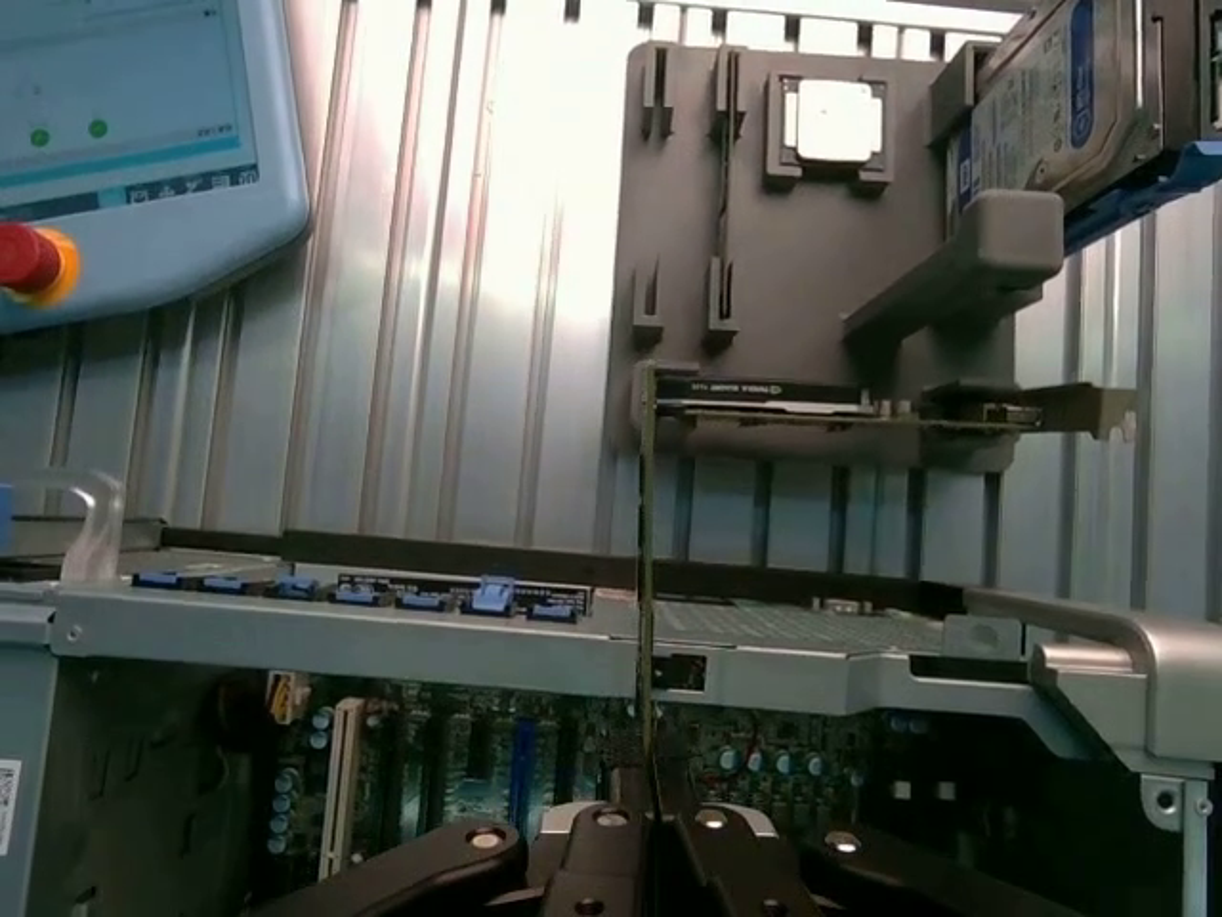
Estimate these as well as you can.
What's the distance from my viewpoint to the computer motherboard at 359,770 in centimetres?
35.0 centimeters
